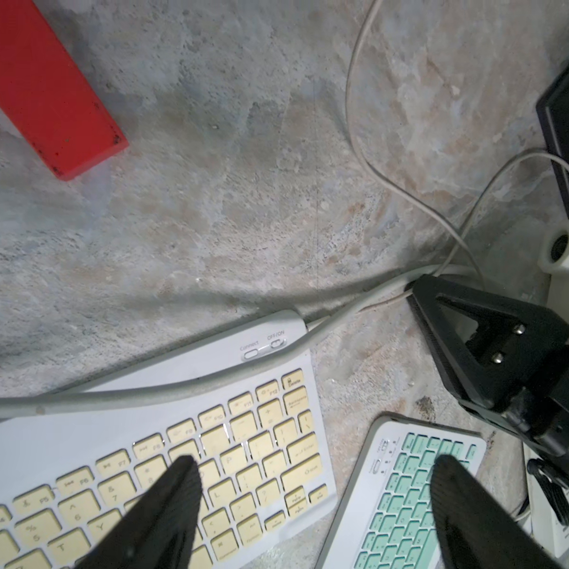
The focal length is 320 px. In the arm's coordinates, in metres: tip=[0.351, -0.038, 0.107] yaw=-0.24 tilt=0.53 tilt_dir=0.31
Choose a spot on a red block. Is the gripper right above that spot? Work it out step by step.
Red block: at (26, 83)
Going straight down, the gripper lands at: (237, 352)
Error right in the image ≈ -0.072 m
Error up in the image ≈ 0.113 m
Image right, in the arm's axes = (cos(yaw), sin(yaw)) = (cos(-0.24), sin(-0.24)) = (0.971, -0.238)
Image up, in the arm's axes = (-sin(yaw), cos(yaw)) = (0.238, 0.971)
Move = error right × image right + error up × image up = -0.072 × (0.971, -0.238) + 0.113 × (0.238, 0.971) = (-0.043, 0.127) m
Target = tip + move = (0.351, -0.038) + (-0.043, 0.127) = (0.308, 0.089) m
Length of the move = √((-0.043)² + 0.127²) = 0.134 m
Lined up (within 0.02 m)? 0.134 ≥ 0.02, so no
